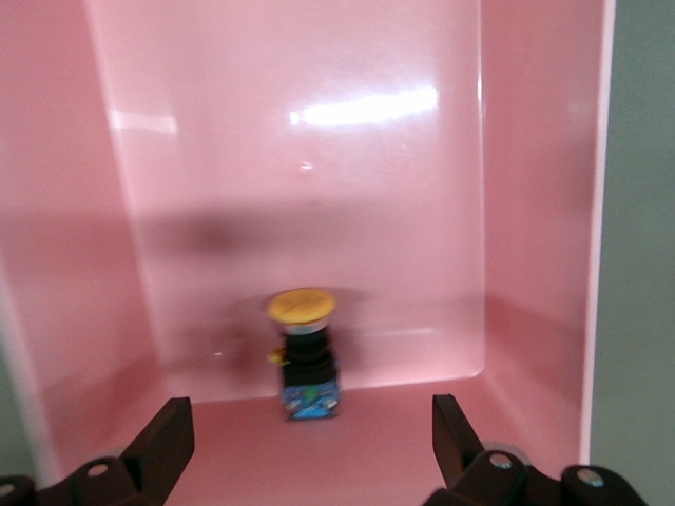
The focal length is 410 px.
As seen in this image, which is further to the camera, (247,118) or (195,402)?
(195,402)

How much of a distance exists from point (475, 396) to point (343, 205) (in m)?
0.150

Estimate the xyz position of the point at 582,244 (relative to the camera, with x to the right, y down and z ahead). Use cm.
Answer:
(9.7, -0.4, 16.2)

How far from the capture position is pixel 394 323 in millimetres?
271

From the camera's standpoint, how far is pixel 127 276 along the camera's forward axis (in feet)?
0.817

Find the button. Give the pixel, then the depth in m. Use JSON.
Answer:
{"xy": [307, 367], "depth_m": 0.244}

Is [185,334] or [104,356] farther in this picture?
[185,334]

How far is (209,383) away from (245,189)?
0.136 meters

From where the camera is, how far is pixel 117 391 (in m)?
0.233

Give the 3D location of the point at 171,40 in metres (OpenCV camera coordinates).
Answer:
(-0.095, -0.120, 0.227)

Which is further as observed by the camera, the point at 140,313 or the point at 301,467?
the point at 140,313

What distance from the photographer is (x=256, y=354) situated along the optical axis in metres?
0.275

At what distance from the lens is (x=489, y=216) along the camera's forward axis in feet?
0.789

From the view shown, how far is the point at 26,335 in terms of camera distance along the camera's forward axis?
177 millimetres

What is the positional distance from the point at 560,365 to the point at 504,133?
0.388 ft

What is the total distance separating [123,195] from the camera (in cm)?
24.7

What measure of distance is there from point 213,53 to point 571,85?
0.602 feet

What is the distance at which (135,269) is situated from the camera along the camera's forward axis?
0.257m
